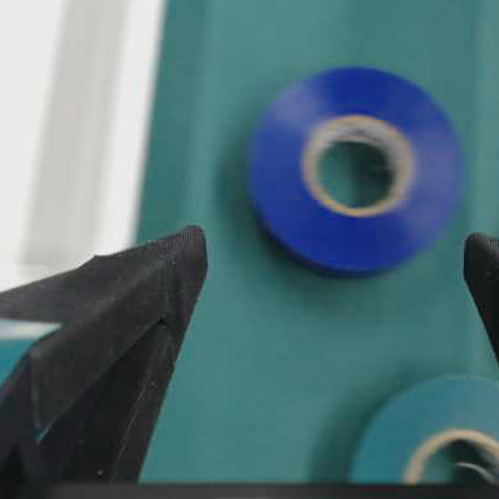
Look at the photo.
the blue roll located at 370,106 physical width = 7.4 centimeters
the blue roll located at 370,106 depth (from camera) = 28.1 centimeters
